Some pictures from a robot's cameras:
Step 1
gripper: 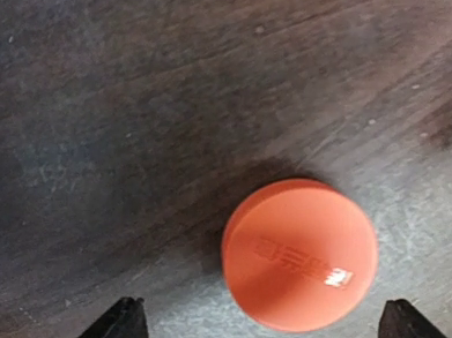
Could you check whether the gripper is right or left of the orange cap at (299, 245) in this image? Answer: left
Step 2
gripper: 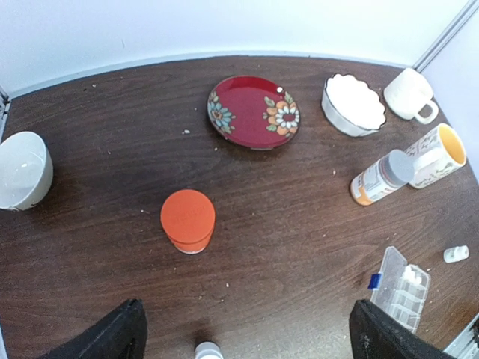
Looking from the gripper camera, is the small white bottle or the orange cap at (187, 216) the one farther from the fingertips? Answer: small white bottle
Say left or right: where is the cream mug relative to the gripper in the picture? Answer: right
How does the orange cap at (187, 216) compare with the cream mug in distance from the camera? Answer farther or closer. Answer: closer
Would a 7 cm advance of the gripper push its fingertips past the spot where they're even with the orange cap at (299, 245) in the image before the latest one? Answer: Yes.
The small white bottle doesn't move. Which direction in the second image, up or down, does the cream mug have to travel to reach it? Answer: down
